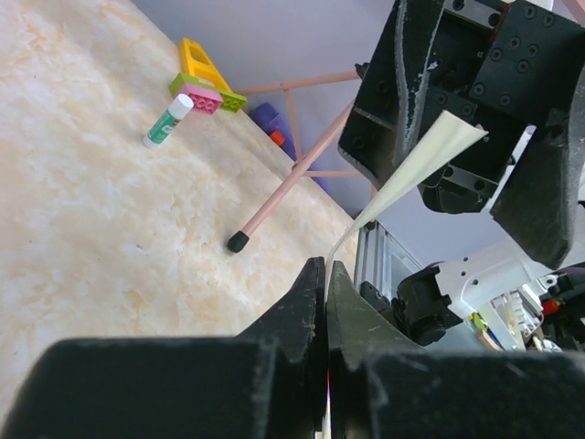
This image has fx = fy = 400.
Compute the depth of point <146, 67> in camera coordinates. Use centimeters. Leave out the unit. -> 58.4
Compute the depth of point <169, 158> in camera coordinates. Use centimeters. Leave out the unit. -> 51.3
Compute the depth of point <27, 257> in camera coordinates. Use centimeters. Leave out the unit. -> 33.5
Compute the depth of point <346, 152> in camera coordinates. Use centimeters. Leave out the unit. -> 20.2
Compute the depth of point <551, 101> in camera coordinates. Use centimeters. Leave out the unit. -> 18.5
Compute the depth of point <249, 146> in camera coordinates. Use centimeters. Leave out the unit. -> 66.3
